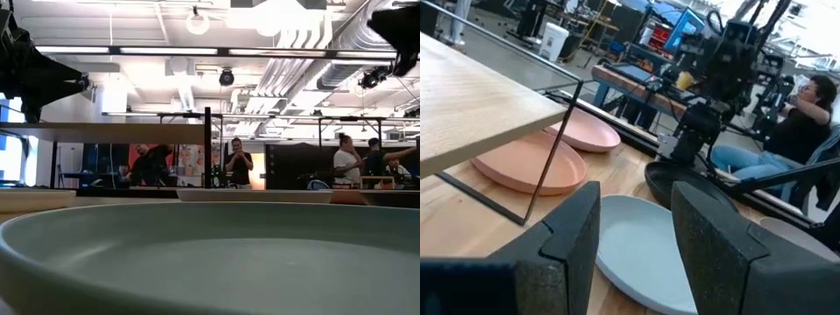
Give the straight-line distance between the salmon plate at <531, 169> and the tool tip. Looks like 39.5 cm.
